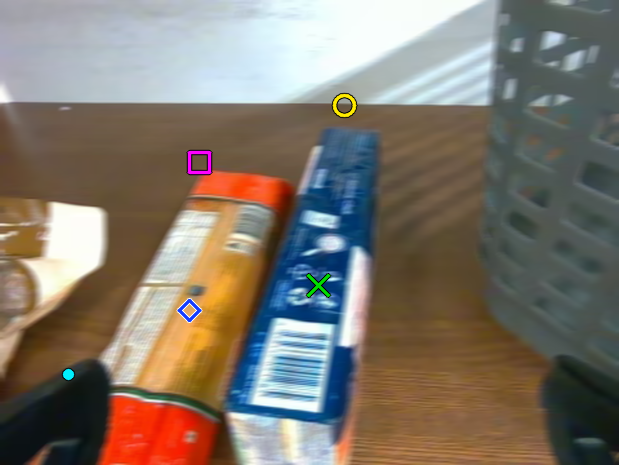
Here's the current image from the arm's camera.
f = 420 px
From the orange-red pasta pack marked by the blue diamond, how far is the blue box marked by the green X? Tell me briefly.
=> 9.6 centimetres
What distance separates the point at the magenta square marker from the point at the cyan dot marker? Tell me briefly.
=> Looks like 43.2 centimetres.
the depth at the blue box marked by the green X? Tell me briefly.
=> The depth is 22.9 centimetres.
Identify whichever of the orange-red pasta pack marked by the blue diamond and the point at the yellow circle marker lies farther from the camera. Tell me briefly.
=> The more distant is the point at the yellow circle marker.
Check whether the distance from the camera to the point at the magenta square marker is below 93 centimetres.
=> Yep.
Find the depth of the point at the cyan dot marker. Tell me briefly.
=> Looks like 8.1 centimetres.
